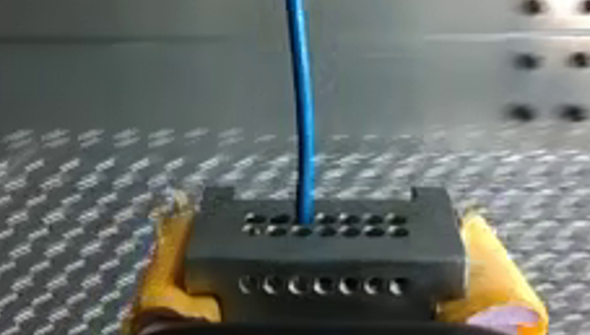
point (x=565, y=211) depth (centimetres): 46.1
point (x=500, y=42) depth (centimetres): 43.3
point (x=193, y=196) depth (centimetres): 45.6
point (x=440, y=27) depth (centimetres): 43.0
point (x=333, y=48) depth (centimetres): 43.3
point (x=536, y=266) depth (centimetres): 47.1
